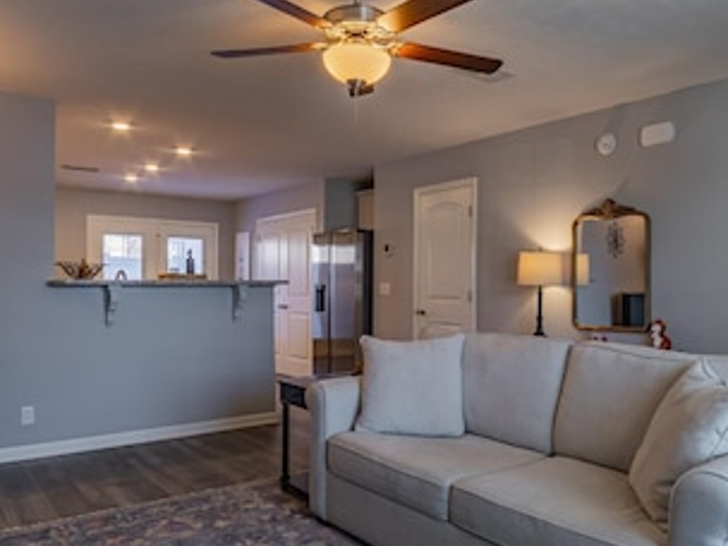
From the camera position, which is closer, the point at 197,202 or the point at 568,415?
the point at 568,415

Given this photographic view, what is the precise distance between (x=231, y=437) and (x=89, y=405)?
3.27ft

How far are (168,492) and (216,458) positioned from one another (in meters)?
0.69

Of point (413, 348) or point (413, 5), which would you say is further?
point (413, 348)

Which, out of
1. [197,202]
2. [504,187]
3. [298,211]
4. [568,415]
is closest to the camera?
[568,415]

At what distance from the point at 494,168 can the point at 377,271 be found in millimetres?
1953

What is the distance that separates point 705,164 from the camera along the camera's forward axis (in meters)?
3.79

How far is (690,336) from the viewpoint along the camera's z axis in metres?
3.85

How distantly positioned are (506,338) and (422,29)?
5.28ft

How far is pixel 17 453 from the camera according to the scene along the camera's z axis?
4342 millimetres

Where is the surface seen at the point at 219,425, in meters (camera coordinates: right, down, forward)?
(-1.11, 1.21, 5.10)

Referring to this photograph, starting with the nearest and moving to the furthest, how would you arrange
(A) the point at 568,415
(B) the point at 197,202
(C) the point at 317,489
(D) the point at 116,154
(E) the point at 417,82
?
(A) the point at 568,415, (C) the point at 317,489, (E) the point at 417,82, (D) the point at 116,154, (B) the point at 197,202

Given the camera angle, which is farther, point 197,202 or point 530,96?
point 197,202

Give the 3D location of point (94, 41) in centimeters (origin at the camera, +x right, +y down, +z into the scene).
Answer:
(-136, -118, 344)

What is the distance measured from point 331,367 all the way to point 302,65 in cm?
414

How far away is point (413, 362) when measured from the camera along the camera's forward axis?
2.99 meters

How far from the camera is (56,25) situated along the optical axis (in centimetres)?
324

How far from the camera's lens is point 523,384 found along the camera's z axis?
2742 millimetres

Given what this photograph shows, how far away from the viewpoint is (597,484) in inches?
83.7

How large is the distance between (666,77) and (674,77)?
0.04 meters

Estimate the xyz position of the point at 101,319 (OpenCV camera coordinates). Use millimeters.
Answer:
(-1834, 341, 4690)

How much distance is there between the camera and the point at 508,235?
512 centimetres

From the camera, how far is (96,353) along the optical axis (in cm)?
466
